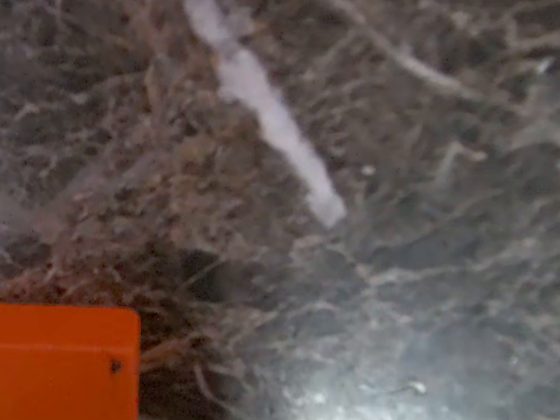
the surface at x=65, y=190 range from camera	88 millimetres
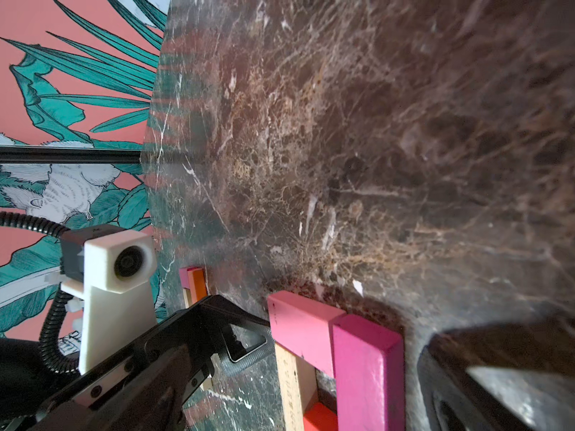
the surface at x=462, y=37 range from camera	73 millimetres
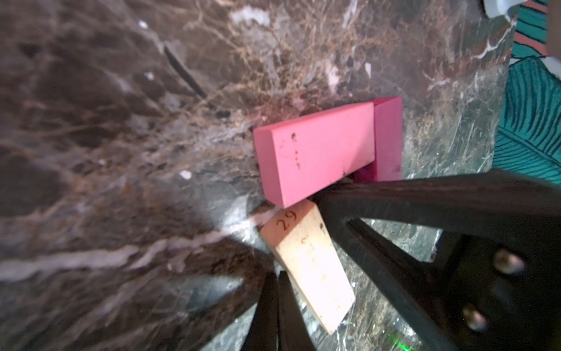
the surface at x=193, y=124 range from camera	66 millimetres
